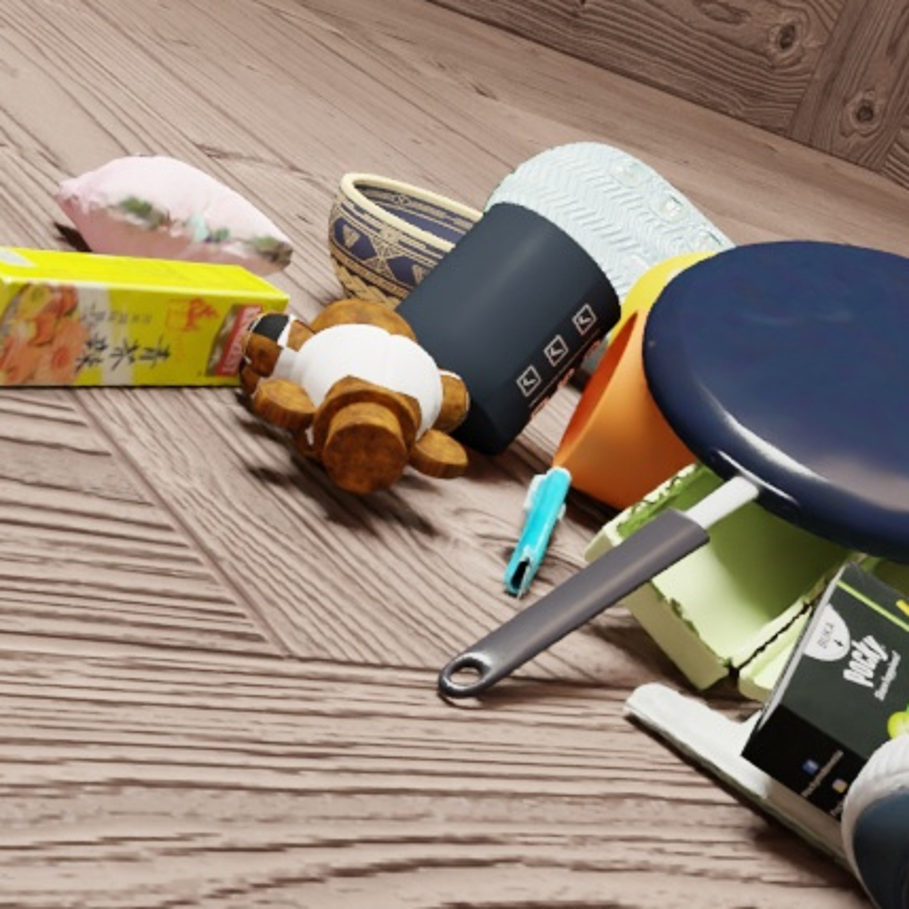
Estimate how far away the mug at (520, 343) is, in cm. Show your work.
Opposite edges: (603, 272), (451, 434)
Real size ≈ 9.2 cm
Apparent size = √((603 - 451)² + (434 - 272)²) = 222 px
Focal length ≈ 1940 px
Depth = focal length × real size / apparent size = 1940 × 9.2 / 222 = 80.4 cm
